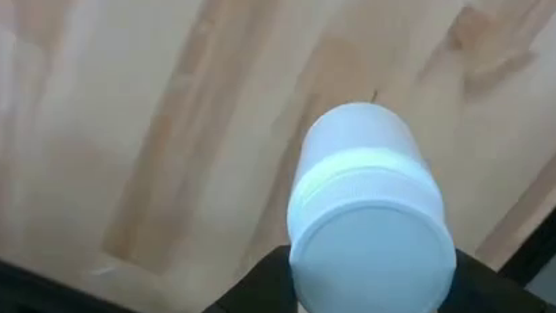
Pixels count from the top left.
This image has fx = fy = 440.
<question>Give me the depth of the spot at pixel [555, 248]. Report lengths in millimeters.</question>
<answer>about 211 millimeters</answer>
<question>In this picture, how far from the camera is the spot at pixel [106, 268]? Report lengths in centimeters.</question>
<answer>about 23.3 centimeters</answer>
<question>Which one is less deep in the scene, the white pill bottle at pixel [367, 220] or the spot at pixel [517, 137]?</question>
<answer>the white pill bottle at pixel [367, 220]</answer>
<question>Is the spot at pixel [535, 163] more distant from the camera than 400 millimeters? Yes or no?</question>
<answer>no</answer>
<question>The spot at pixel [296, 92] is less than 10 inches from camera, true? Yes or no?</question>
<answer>yes</answer>
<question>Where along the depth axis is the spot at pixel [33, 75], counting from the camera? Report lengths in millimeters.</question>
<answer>about 197 millimeters</answer>
